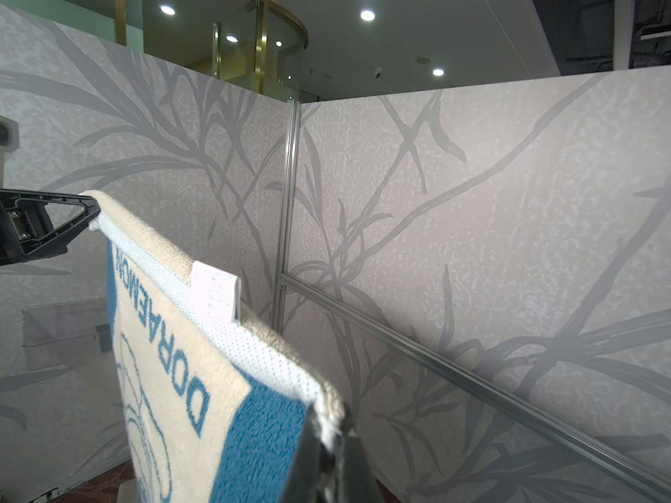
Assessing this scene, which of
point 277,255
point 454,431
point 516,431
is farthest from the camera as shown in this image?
point 277,255

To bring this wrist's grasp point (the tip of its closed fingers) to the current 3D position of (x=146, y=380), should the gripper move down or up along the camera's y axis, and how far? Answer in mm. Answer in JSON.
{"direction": "down", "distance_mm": 36}

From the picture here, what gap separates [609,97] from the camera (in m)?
0.45

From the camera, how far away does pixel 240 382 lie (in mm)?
119

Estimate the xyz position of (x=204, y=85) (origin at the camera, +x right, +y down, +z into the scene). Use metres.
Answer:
(-0.339, -0.400, 0.723)

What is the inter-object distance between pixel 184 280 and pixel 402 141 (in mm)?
643

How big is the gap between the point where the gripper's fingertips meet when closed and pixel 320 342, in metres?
0.89

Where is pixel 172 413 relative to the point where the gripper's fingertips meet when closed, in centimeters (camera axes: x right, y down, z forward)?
(-9.1, 3.7, 6.8)

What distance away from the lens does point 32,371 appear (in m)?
0.61

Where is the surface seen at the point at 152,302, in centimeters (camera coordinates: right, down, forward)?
(-12.7, 3.3, 19.3)

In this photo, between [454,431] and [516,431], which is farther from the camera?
[454,431]

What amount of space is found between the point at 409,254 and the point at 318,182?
1.214ft

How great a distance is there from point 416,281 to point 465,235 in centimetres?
15.6

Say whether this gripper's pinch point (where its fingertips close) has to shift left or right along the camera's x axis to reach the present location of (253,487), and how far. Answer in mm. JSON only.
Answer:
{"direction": "left", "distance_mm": 28}

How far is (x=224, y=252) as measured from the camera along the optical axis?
2.879 ft

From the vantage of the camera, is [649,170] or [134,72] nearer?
[649,170]

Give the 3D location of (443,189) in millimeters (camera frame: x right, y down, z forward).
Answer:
(238, -128, 636)

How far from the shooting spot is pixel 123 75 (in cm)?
60.4

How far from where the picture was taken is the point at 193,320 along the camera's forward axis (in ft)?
0.48

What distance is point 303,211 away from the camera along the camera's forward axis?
95.6 cm

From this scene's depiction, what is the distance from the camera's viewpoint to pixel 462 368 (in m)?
0.64

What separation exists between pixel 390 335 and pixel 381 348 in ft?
0.21

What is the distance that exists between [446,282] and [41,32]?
922mm

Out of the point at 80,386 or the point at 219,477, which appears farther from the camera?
the point at 80,386

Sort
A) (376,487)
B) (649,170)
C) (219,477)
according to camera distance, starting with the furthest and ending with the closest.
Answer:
(649,170), (219,477), (376,487)

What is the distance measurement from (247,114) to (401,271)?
609mm

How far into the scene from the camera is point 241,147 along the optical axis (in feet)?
2.75
